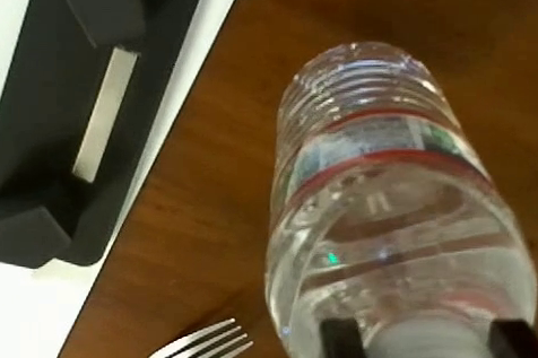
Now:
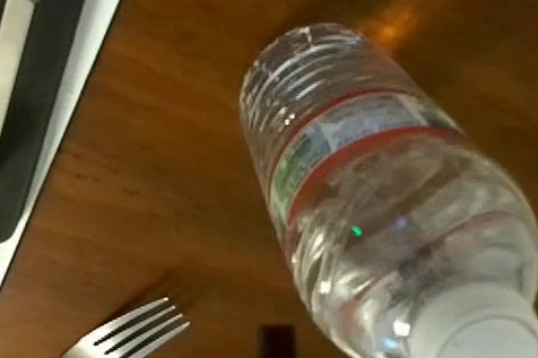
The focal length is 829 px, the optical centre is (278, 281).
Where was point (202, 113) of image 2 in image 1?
[272, 154]
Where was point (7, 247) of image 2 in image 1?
[93, 270]
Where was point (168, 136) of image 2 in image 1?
[241, 173]
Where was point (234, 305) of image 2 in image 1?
hidden
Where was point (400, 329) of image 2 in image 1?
moved
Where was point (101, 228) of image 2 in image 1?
[175, 255]
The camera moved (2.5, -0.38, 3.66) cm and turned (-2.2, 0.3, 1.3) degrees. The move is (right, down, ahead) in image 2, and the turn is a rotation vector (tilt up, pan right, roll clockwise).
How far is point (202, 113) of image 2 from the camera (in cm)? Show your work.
Same point in image 1: (272, 154)
Lens distortion: small
Corrected for the turn = (272, 154) rotated by (2.2, -0.3, -1.3) degrees = (264, 121)
Disparity in x = 264 − 202 = 62 px
Pixels from centre = 264 − 278 = -14 px
Depth = (focal length × move right − pixels from centre × move ahead) ÷ disparity = (829 × 2.5 − (-14) × 3.66) ÷ 62 = (2072.5 − (-51.24)) ÷ 62 = 2123.74 ÷ 62 = 34.3 cm
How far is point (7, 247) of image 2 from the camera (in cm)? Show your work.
Same point in image 1: (93, 270)
Lens distortion: small
Corrected for the turn = (93, 270) rotated by (2.2, -0.3, -1.3) degrees = (88, 242)
Disparity in x = 88 − 7 = 81 px
Pixels from centre = 88 − 278 = -190 px
Depth = (focal length × move right − pixels from centre × move ahead) ÷ disparity = (829 × 2.5 − (-190) × 3.66) ÷ 81 = (2072.5 − (-695.4)) ÷ 81 = 2767.9 ÷ 81 = 34.2 cm
